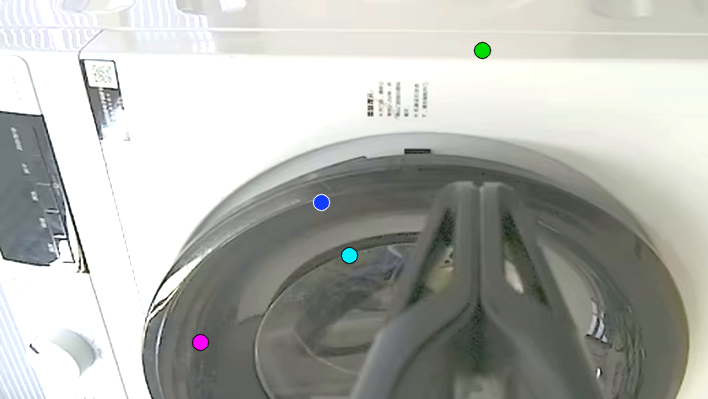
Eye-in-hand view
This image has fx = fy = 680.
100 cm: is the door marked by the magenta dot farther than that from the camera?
no
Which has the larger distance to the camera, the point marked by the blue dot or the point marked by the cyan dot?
the point marked by the cyan dot
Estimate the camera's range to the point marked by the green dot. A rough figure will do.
46 cm
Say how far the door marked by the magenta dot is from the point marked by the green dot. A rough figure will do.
33 cm
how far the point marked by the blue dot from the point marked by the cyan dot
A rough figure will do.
9 cm
